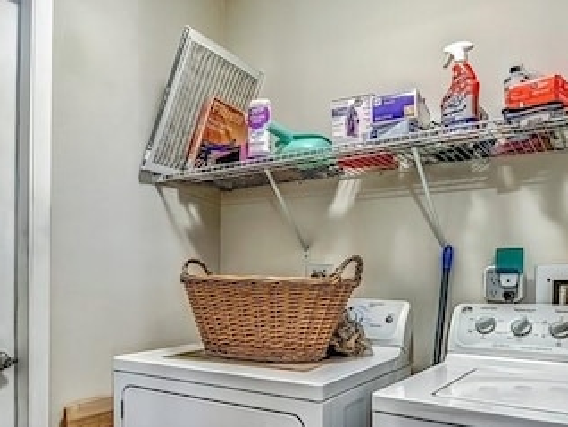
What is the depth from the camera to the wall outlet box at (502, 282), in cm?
167.6
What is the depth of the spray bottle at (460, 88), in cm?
154.2
